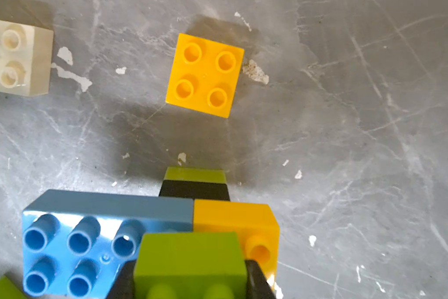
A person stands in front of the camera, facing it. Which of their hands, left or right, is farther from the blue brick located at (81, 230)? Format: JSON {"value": "left"}
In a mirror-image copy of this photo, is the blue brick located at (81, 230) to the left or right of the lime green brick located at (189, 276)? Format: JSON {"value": "right"}
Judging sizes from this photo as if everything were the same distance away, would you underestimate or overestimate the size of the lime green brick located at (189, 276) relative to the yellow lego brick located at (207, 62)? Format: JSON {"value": "overestimate"}
